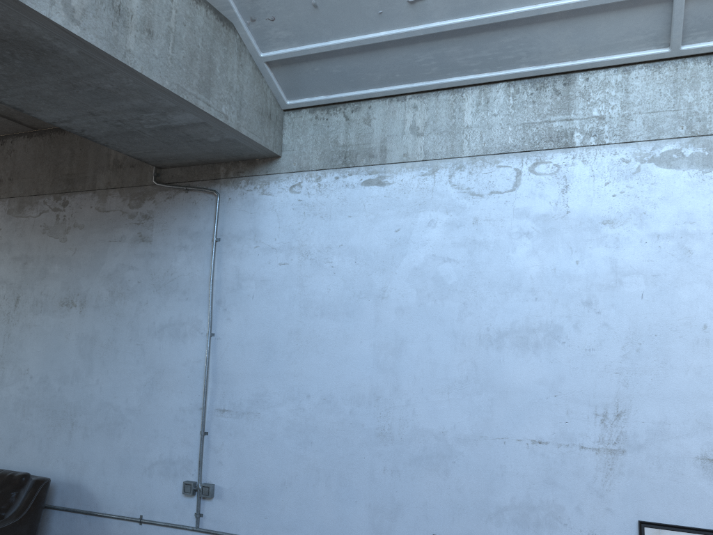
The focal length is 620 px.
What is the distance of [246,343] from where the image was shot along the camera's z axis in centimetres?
437

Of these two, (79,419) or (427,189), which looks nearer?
(427,189)

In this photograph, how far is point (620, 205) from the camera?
139 inches

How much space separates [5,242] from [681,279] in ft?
17.4

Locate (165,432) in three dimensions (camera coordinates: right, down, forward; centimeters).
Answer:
(-140, 121, 453)

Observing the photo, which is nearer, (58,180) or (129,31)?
(129,31)

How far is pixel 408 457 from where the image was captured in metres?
3.82

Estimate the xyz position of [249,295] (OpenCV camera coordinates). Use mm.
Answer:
(-763, 201, 4410)

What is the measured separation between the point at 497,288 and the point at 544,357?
0.49 m

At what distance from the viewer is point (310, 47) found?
13.0 feet

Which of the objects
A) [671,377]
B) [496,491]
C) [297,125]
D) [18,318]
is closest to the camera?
[671,377]

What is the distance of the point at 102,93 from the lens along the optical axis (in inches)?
135

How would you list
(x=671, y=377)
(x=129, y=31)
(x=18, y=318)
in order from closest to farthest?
(x=129, y=31) → (x=671, y=377) → (x=18, y=318)

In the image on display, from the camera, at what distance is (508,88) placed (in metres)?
3.88

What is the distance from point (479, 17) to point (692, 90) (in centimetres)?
126

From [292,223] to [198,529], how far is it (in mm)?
2231

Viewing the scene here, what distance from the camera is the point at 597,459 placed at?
3.41 meters

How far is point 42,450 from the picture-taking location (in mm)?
4971

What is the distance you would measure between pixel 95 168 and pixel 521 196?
11.5 ft

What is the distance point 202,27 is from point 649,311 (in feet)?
9.91

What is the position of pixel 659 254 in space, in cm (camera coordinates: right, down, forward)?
(168, -7, 342)

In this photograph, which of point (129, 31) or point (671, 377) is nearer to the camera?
point (129, 31)

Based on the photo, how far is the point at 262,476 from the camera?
4182mm
